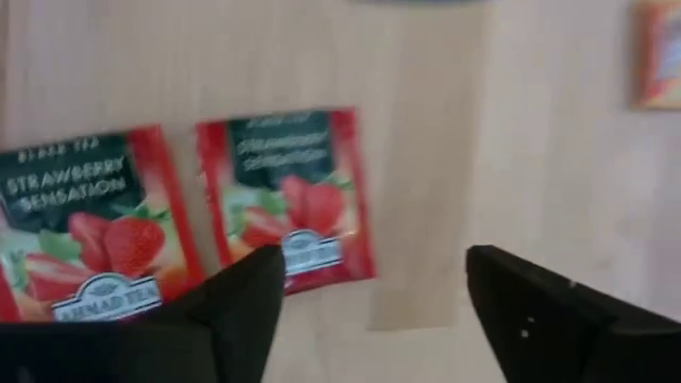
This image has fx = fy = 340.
Measured horizontally, which side edge of the photo is a shorter distance from the red packet at [661, 97]: right or left?
Answer: Right.
If the picture were gradually cropped from its left side, which of the red packet at [661, 97] or the red-and-green tea packet at [282, 169] would survive longer?
Answer: The red packet.
In top-left-origin pixel coordinates, is the y of the red-and-green tea packet at [282, 169] minus the y of the red packet at [661, 97] positive or negative?
Answer: Positive.
